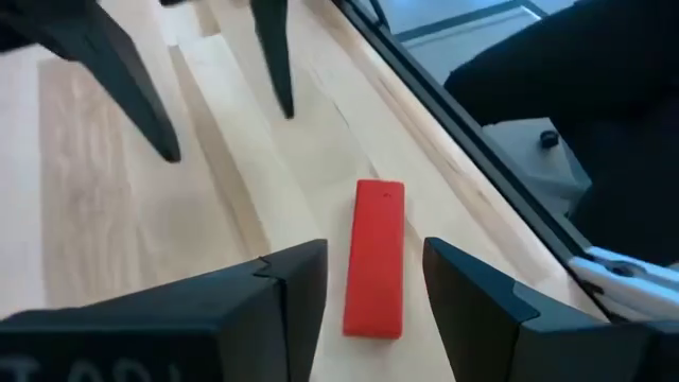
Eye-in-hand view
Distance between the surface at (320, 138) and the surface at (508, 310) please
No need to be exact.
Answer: approx. 17 cm
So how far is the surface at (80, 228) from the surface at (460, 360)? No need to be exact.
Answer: approx. 20 cm
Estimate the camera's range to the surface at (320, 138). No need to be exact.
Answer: approx. 22 cm
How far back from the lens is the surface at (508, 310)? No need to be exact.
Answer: approx. 6 cm
